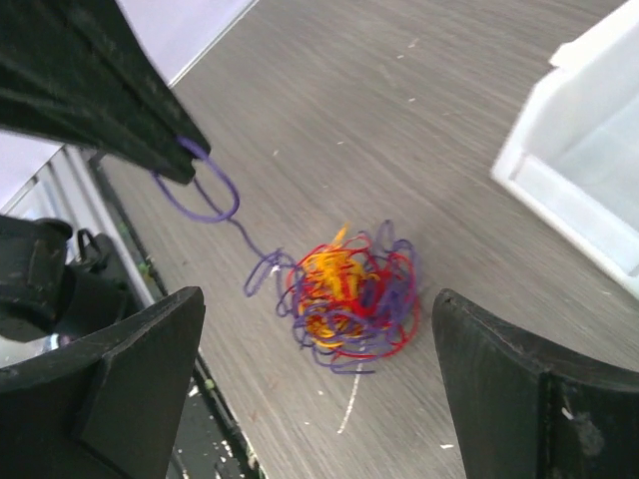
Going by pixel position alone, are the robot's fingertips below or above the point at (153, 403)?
above

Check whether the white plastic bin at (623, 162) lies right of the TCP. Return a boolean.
true

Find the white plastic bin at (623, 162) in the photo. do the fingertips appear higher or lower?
lower

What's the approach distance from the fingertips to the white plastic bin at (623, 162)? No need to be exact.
14 cm

